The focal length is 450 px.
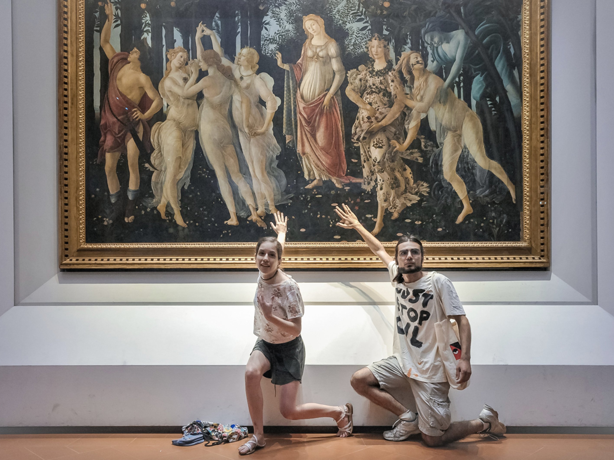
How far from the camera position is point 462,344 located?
129 inches

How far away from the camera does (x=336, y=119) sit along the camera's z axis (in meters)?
4.06

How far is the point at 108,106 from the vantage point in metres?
4.03

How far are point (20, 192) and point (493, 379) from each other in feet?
14.2

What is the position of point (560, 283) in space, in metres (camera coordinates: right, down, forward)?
(2.22, 0.47, 4.00)

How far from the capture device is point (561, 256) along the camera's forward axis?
4.03m

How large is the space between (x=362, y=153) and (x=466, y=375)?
2.02 m

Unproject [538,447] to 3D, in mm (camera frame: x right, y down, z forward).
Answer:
(1690, 1587, 3321)

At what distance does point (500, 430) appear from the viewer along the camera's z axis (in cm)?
346

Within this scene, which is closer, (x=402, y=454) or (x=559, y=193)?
(x=402, y=454)

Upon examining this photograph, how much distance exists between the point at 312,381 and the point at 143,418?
4.54 ft

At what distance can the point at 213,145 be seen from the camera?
406 cm

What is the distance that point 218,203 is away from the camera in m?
4.07

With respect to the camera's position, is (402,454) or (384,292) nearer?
(402,454)

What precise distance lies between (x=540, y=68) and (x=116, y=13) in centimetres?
382

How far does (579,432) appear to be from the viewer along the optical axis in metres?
3.55

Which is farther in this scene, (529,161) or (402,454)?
(529,161)

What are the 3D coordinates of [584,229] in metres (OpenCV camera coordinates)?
(2.45, 0.00, 4.03)

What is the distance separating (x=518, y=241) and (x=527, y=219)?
0.69 ft

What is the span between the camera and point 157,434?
3554 millimetres

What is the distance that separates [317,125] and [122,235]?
2.02m
